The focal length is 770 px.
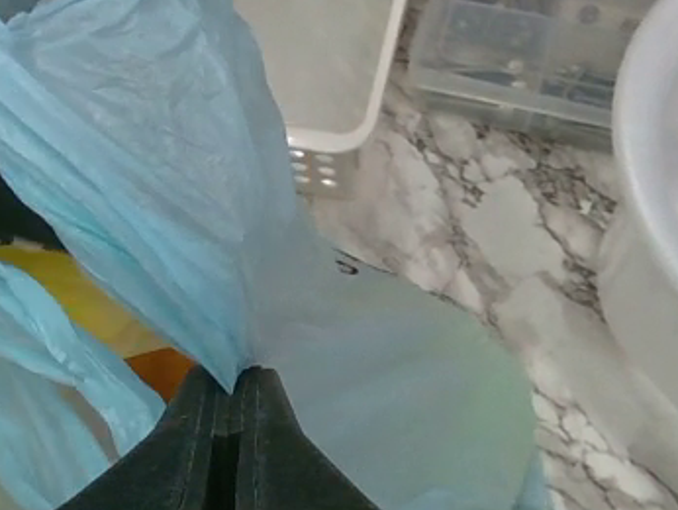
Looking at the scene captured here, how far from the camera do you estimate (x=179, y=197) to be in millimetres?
136

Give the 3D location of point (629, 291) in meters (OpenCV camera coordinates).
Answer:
(0.118, 0.015, 0.325)

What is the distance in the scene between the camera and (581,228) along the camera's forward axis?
41.5 centimetres

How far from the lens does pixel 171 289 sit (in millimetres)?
131

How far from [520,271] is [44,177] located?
31.6 centimetres

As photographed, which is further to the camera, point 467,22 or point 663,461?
point 467,22

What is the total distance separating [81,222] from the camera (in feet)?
0.425

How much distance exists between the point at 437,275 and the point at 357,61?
139 millimetres

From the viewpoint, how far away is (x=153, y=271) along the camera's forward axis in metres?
0.130

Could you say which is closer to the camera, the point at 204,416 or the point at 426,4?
the point at 204,416

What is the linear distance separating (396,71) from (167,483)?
395 mm

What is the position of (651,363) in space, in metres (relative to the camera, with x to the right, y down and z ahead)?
(0.136, 0.048, 0.347)

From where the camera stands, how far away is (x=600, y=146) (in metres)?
0.427

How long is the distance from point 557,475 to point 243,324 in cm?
27.7

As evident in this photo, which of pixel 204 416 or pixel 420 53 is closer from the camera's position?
pixel 204 416

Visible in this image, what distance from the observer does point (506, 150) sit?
434 millimetres

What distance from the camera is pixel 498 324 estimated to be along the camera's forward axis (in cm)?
39.8
